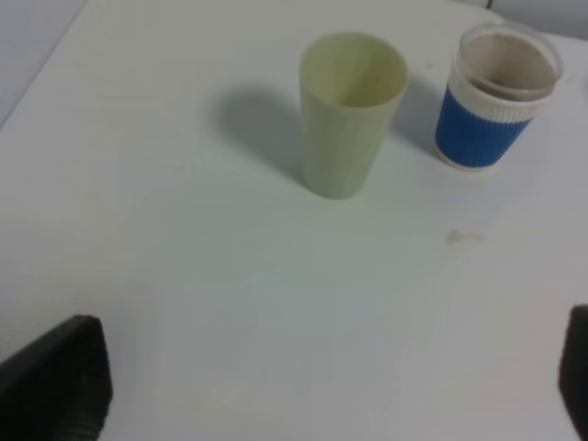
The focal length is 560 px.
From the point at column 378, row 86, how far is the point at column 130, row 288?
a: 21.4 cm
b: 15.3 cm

a

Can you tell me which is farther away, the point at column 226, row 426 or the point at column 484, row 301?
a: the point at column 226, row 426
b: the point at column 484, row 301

b

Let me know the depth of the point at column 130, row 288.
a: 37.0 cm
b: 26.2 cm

a

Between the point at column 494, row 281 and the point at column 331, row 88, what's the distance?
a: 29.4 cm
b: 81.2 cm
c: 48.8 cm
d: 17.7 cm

d

